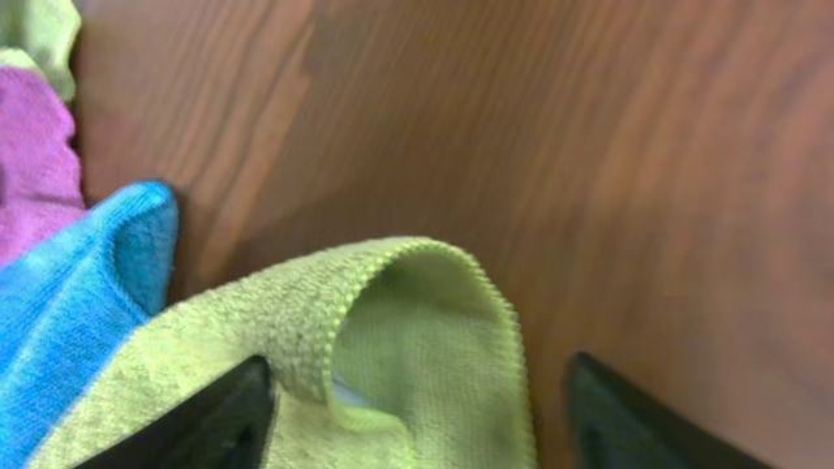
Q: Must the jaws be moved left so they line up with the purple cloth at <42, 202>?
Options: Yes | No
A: Yes
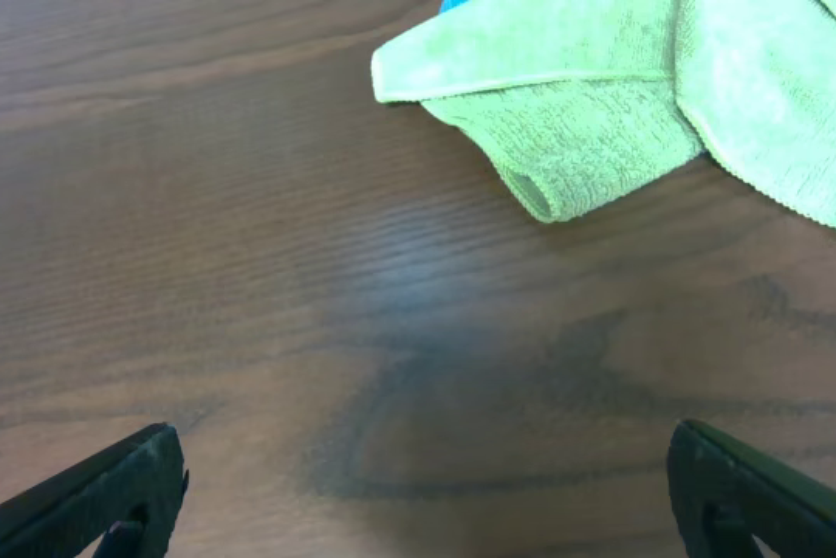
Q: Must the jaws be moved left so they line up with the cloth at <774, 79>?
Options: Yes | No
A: No
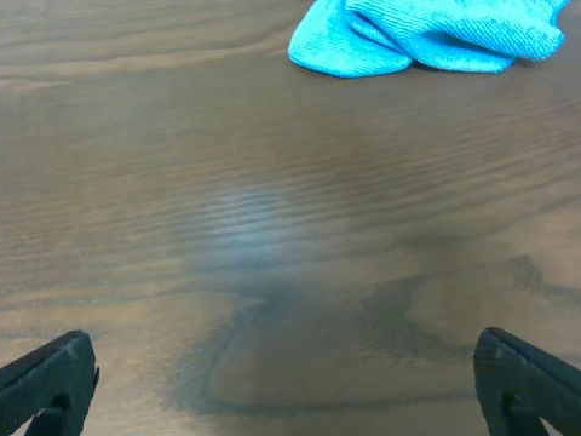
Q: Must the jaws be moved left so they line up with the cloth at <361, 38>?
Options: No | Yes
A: No
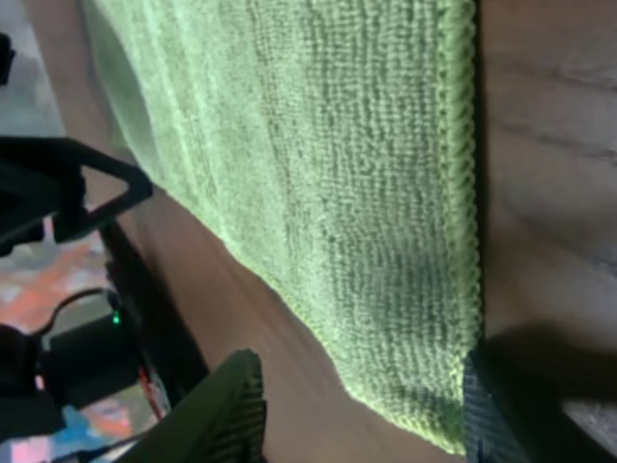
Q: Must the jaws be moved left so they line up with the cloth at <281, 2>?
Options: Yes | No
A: Yes
